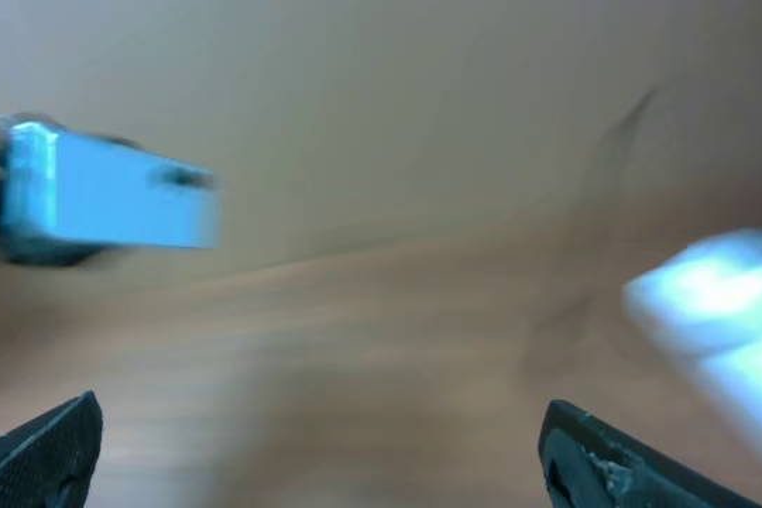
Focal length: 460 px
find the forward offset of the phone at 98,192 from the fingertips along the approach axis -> 22.8 cm.
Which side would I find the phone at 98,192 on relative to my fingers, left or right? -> Left.
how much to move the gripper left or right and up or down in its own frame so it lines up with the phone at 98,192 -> 15.4 cm to the left, 2.1 cm down.
